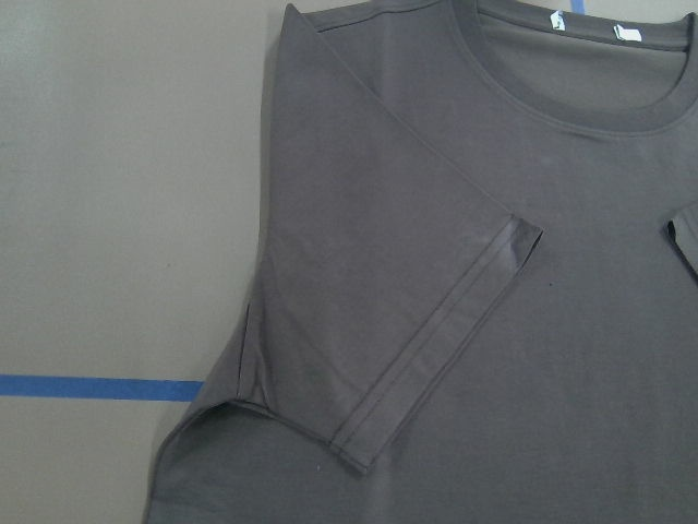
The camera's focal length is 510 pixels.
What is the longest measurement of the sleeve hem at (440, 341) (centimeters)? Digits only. 17.6
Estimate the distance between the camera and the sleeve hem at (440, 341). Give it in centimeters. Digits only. 28.0
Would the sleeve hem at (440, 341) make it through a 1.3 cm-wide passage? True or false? false
